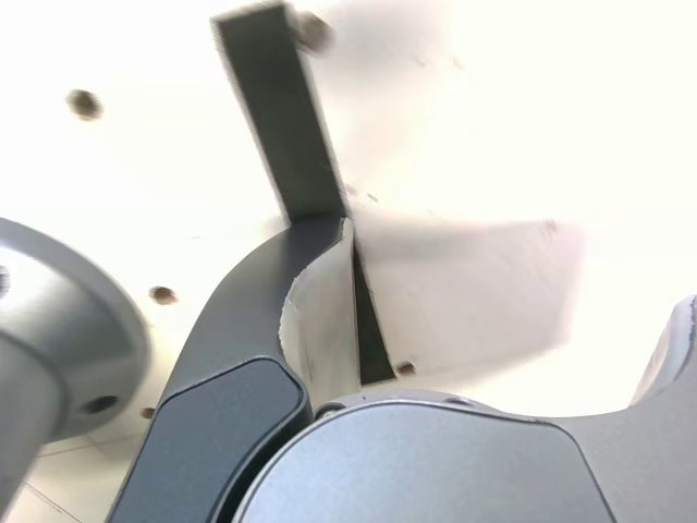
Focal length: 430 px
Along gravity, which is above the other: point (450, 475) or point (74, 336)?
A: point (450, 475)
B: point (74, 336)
A
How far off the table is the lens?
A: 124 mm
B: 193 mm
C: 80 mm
A
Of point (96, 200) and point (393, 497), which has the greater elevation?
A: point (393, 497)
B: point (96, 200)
A
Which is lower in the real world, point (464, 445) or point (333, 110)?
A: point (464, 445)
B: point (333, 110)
B
